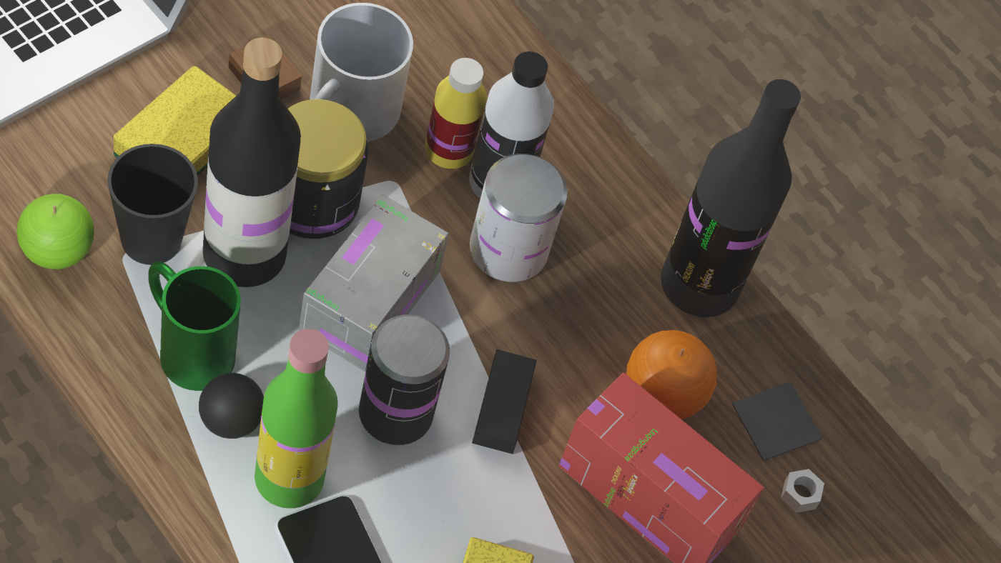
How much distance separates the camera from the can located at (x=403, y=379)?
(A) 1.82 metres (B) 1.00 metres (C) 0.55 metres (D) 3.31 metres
(A) 1.82 metres

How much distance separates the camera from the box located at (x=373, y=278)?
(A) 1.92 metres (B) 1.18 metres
(A) 1.92 metres

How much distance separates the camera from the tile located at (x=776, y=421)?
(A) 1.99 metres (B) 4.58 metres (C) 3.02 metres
(A) 1.99 metres

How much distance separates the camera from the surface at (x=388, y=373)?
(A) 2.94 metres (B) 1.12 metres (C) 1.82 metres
(C) 1.82 metres

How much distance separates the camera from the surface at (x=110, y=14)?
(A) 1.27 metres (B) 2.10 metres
(B) 2.10 metres

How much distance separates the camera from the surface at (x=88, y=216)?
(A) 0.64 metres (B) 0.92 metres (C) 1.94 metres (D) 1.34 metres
(C) 1.94 metres

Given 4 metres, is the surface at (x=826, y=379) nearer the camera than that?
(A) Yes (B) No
(A) Yes

